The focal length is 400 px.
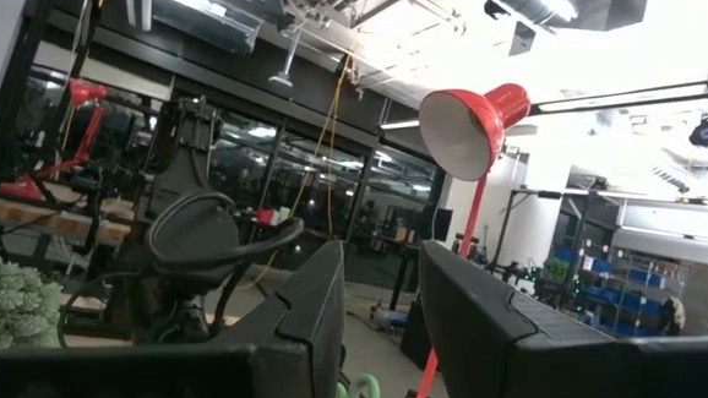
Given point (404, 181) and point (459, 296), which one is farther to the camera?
point (404, 181)

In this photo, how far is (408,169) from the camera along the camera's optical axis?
5351mm

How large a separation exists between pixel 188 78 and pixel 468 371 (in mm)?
5061

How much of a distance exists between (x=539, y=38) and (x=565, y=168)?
2274 mm

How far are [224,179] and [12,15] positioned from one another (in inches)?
90.73

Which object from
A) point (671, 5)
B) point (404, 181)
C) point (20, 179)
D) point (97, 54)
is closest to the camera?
point (20, 179)

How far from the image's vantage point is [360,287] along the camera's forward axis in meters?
5.15

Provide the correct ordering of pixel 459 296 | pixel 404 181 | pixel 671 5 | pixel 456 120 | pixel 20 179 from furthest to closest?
pixel 404 181 → pixel 671 5 → pixel 20 179 → pixel 456 120 → pixel 459 296

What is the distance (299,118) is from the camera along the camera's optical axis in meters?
4.92

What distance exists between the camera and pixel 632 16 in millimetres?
2324

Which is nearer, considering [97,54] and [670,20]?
[670,20]

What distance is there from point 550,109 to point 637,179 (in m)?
2.08

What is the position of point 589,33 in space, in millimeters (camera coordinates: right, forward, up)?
(1500, 2500, 1052)

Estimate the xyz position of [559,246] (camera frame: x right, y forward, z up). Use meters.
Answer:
(2.492, 4.864, -0.578)

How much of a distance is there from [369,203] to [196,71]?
2.60 metres

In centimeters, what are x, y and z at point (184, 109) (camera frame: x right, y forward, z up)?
(-21.0, 49.0, 11.1)

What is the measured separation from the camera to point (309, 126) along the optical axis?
4.96 m

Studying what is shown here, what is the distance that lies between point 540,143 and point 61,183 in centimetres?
467.0

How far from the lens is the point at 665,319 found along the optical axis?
459.1 centimetres

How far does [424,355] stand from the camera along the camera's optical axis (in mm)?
3438

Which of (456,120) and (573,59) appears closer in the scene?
(456,120)

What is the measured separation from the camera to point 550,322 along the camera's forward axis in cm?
6.6

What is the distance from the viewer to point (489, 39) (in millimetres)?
3509
